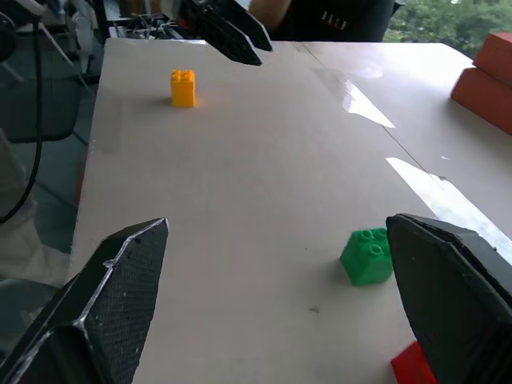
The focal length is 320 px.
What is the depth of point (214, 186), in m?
0.325
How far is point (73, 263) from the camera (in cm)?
24.9
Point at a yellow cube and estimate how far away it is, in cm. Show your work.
Pixel: (182, 87)
Endpoints: (182, 70), (183, 107)
Size in pixels = sqrt((183 - 182)^2 + (107 - 70)^2) = 37 px
Real size: about 4.9 cm
Distance from the camera = focal length * real size / size in pixels = 320 * 4.9 / 37 = 42.4 cm
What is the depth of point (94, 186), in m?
0.313
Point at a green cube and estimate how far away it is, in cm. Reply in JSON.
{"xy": [368, 256], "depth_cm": 23.5}
